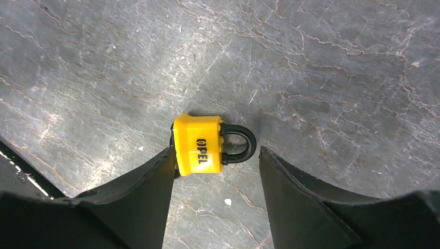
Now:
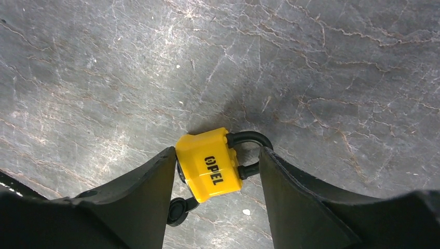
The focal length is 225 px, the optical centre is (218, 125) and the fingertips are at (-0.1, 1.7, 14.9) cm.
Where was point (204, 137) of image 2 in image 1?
[200, 120]
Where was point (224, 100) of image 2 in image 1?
[218, 90]
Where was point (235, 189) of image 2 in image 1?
[215, 171]
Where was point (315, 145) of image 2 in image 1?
[293, 138]
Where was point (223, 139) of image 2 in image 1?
[217, 127]
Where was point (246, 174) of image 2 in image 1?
[228, 161]
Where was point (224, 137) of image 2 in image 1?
[219, 125]
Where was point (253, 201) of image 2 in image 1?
[235, 190]
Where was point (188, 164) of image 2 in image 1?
[181, 140]
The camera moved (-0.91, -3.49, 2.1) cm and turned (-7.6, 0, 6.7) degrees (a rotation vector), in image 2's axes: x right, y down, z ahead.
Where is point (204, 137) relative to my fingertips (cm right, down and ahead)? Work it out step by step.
Same point in image 1: (200, 120)
Lens distortion: small
Without the rotation = (200, 120) rotated by (7.6, 0, -6.7) degrees = (198, 92)
Shift in y = 92 - 137 = -45 px
Pixels from centre = 92 - 125 = -33 px
Depth = (focal length * move down - pixels from centre * move ahead) / shift = (225 * (-3.49) - (-33) * 2.1) / (-45) = (-785.25 - (-69.3)) / (-45) = -715.95 / (-45) = 15.9 cm
Right of the camera = (x - centre x) * depth / focal length = (204 - 218) * 15.9 / 225 = -1.0 cm
Down from the camera = (y - centre y) * depth / focal length = (137 - 125) * 15.9 / 225 = 0.8 cm
From the fingertips = (right, down, depth) - fingertips = (-1.0, 0.8, 15.9) - (-0.1, 1.7, 14.9) = (-0.9, -0.9, 1.0) cm
Would closing now pinch that exact spot? maybe
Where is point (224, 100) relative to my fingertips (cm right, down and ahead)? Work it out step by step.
Same point in image 1: (218, 90)
Lens distortion: small
Without the rotation = (218, 90) rotated by (7.6, 0, -6.7) degrees = (212, 59)
Shift in y = 59 - 100 = -41 px
Pixels from centre = 59 - 125 = -66 px
Depth = (focal length * move down - pixels from centre * move ahead) / shift = (225 * (-3.49) - (-66) * 2.1) / (-41) = (-785.25 - (-138.6)) / (-41) = -646.65 / (-41) = 15.8 cm
Right of the camera = (x - centre x) * depth / focal length = (224 - 218) * 15.8 / 225 = 0.4 cm
Down from the camera = (y - centre y) * depth / focal length = (100 - 125) * 15.8 / 225 = -1.8 cm
From the fingertips = (right, down, depth) - fingertips = (0.4, -1.8, 15.8) - (-0.1, 1.7, 14.9) = (0.5, -3.5, 0.9) cm
Would closing now pinch that exact spot? no
